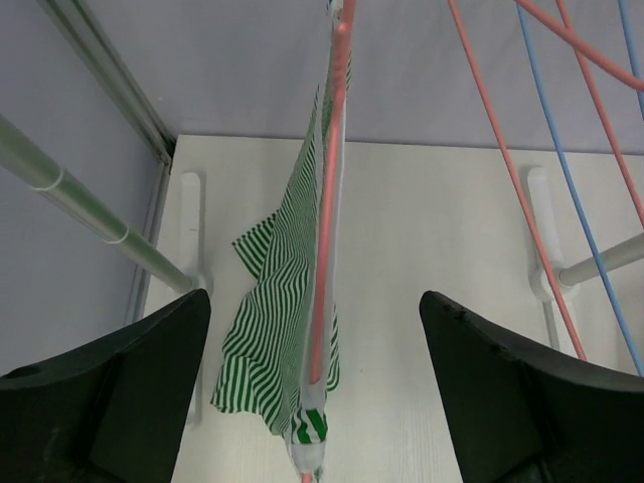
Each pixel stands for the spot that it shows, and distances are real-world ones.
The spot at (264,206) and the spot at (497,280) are thirty-seven centimetres apart.
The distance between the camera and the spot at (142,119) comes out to fifty-eight centimetres.
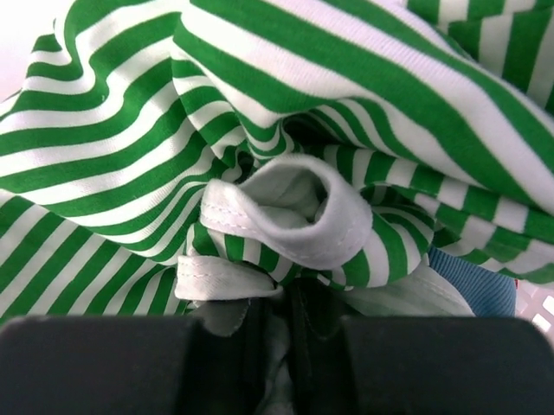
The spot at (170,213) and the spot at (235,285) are four centimetres apart.
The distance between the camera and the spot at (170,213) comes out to twelve centimetres.
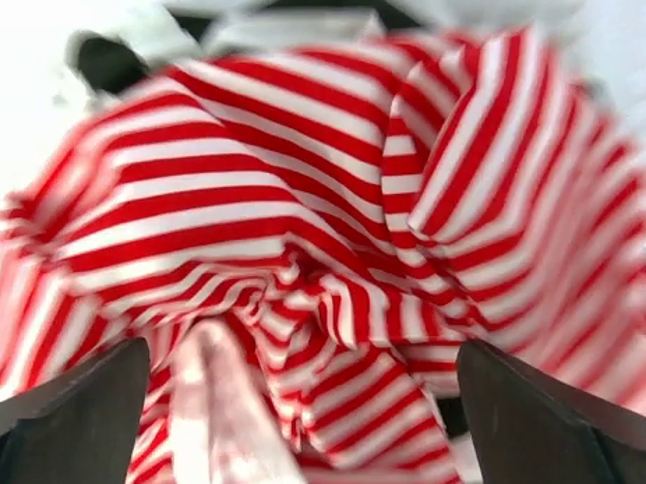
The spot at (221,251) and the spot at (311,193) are three centimetres apart.
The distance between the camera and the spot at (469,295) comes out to fourteen centimetres.
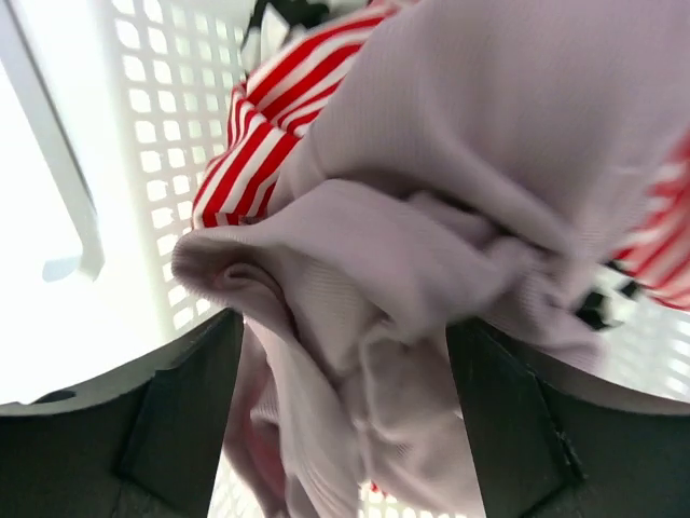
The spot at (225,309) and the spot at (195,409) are four centimetres apart.
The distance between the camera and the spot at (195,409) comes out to ten centimetres.
